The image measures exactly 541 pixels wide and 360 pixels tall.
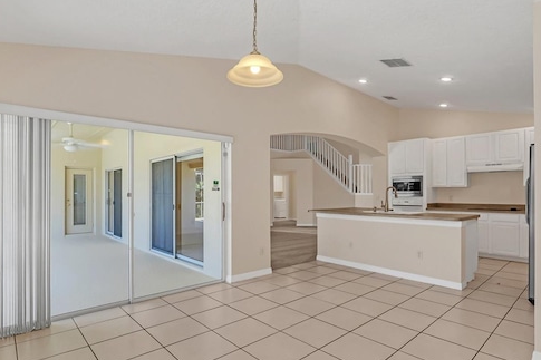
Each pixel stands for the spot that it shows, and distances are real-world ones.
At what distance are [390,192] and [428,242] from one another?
3020 millimetres

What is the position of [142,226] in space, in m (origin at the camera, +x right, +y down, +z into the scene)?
(-2.48, 0.91, 6.33)

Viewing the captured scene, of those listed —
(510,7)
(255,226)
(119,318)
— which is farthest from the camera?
(255,226)

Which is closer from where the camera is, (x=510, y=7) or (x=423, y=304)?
(x=510, y=7)

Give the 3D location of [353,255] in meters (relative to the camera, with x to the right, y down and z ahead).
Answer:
(1.46, 1.34, 5.71)

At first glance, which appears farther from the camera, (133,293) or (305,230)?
(305,230)

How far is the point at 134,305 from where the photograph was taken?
3909mm

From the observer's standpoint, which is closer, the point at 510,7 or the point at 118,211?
the point at 510,7

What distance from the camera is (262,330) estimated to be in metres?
3.14

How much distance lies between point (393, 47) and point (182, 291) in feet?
13.9

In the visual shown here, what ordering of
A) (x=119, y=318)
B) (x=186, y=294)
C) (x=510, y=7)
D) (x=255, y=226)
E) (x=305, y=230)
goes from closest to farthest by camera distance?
(x=510, y=7), (x=119, y=318), (x=186, y=294), (x=255, y=226), (x=305, y=230)

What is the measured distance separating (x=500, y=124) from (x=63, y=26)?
764 centimetres

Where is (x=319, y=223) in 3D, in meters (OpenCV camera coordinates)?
(0.97, 0.86, 6.39)

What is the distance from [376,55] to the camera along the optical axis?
4507 millimetres

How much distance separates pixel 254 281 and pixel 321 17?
362 cm

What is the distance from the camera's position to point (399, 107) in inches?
304

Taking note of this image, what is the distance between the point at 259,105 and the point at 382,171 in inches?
155

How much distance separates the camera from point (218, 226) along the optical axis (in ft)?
16.4

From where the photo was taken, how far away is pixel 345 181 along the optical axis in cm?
1086

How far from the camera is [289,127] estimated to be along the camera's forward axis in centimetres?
560

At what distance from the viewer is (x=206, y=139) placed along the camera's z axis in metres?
4.74

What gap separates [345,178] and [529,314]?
758 centimetres

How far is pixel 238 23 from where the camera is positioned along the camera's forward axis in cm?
365
